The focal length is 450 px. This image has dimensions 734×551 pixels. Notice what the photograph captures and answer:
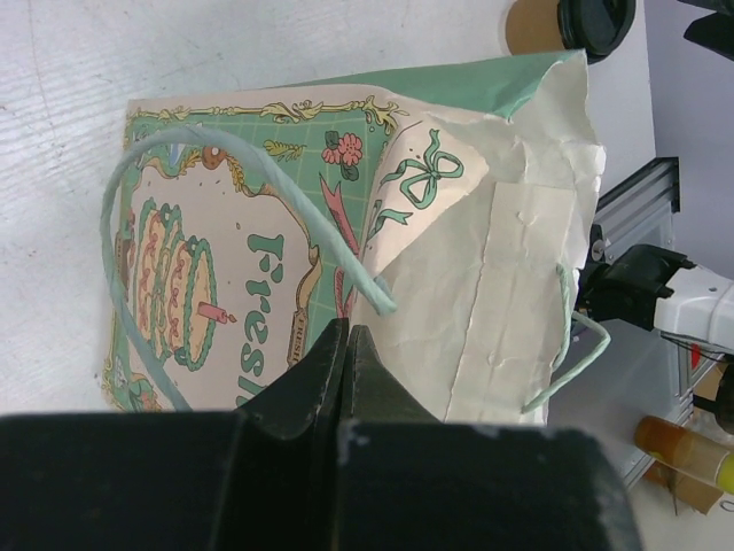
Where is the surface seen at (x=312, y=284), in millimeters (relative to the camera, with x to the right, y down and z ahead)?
(-20, 1, 176)

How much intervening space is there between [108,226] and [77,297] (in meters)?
0.061

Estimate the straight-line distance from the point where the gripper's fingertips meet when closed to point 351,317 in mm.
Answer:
6

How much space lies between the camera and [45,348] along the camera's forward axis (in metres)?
0.319

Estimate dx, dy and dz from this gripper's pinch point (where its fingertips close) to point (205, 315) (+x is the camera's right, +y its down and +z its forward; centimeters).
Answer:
(-7.4, 0.0, 7.5)

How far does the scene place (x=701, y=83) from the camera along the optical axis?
615 mm

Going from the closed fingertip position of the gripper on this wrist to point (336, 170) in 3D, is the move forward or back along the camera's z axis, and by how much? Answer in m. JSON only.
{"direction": "forward", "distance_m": 0.022}

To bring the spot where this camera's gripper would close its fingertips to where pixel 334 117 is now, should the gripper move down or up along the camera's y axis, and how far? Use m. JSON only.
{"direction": "up", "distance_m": 0.081}

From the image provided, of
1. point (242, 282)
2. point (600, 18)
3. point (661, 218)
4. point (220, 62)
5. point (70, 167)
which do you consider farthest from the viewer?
point (661, 218)

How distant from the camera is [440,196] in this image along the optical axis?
148 millimetres

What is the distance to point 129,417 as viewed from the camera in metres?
0.034

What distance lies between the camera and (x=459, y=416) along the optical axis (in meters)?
0.240

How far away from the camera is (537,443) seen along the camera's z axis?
32 millimetres

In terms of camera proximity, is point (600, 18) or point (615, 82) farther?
point (615, 82)

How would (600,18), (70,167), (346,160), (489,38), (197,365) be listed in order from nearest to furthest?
(346,160) → (197,365) → (70,167) → (600,18) → (489,38)

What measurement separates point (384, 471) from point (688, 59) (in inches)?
31.24

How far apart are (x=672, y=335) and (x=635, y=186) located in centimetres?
28.5

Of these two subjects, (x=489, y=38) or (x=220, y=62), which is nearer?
(x=220, y=62)

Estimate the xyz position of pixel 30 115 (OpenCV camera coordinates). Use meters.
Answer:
(-0.216, -0.107, 0.289)

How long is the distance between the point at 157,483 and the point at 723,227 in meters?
0.877

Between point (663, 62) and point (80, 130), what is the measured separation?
727 millimetres

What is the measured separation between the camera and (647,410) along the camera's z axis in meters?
0.848

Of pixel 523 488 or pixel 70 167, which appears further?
pixel 70 167

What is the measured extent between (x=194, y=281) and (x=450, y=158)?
5.79 inches

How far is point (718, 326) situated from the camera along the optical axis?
16.81 inches

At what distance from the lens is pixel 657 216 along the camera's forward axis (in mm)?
718

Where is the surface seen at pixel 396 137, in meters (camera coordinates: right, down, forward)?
(0.010, -0.047, 0.149)
